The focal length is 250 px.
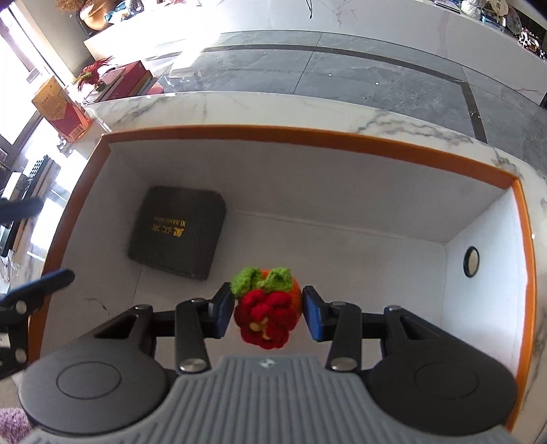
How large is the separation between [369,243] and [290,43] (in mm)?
1361

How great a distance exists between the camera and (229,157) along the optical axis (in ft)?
0.490

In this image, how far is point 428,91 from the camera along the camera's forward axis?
0.807m

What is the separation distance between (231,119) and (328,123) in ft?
0.391

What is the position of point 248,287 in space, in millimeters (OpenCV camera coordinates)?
(-15, 24, 119)

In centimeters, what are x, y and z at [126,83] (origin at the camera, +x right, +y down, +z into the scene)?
(-53.4, -53.9, 65.1)

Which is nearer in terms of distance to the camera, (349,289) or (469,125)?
(349,289)

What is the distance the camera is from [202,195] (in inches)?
7.79

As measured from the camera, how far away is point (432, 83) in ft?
2.712

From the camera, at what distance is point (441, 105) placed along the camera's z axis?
2.524 feet

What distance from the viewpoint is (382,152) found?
4.50 inches

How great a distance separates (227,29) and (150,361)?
1.846 meters

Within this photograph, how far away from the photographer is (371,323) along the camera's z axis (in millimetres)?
86

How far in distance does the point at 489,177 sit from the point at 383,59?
1215 millimetres

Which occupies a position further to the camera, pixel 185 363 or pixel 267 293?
pixel 267 293

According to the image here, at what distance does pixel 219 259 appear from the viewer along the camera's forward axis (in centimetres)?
21.4

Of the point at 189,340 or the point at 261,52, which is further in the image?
the point at 261,52

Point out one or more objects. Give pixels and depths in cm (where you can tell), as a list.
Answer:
- red plant (93, 73)
- red-and-tan carton (61, 109)
- marble table (239, 106): 29.5 cm
- orange-rimmed white box (307, 136): 11.8 cm
